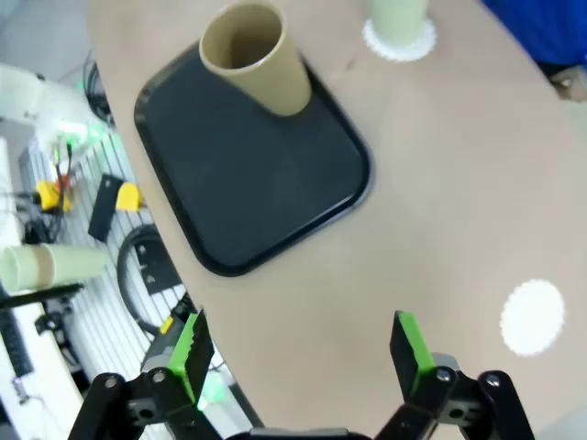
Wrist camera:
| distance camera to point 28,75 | 47 centimetres |
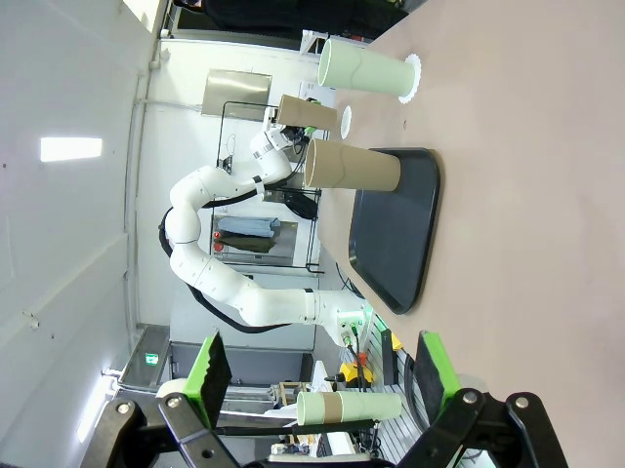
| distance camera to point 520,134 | 31 centimetres |
